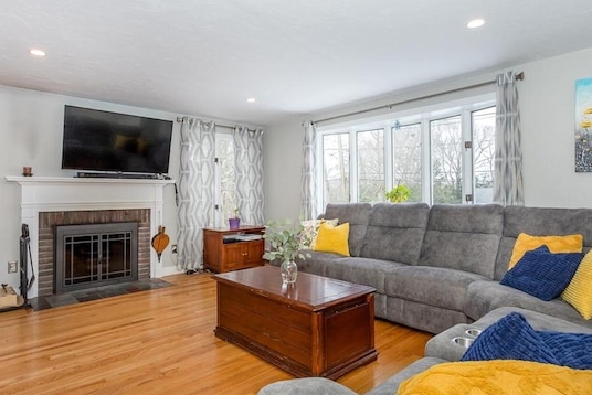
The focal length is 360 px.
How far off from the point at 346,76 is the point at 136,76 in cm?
220

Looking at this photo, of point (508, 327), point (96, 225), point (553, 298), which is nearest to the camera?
point (508, 327)

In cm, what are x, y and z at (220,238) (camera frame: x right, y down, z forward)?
(-111, 61, 529)

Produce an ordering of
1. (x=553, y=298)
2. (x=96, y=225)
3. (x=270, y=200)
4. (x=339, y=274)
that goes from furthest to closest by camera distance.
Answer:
(x=270, y=200) > (x=96, y=225) > (x=339, y=274) > (x=553, y=298)

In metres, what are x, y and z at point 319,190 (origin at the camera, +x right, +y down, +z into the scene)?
(0.37, -0.11, 5.68)

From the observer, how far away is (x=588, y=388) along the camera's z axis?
0.71m

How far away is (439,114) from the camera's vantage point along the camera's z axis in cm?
433

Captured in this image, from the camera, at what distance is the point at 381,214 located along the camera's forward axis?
4242mm

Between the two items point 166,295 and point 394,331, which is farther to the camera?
point 166,295

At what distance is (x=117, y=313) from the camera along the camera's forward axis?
3.65 meters

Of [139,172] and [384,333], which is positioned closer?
[384,333]

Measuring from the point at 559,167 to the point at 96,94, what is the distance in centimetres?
510

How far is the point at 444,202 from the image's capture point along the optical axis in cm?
430

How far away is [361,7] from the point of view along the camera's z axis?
2.46 meters

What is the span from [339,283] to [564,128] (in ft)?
8.35

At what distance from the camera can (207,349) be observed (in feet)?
9.24

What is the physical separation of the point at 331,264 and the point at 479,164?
77.0 inches

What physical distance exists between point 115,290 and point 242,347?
97.0 inches

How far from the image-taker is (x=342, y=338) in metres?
2.44

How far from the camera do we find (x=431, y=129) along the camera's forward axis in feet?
14.6

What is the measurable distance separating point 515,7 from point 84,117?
442cm

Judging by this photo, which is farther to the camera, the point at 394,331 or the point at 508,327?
the point at 394,331

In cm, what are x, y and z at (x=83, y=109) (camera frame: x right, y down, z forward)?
(-251, -103, 431)
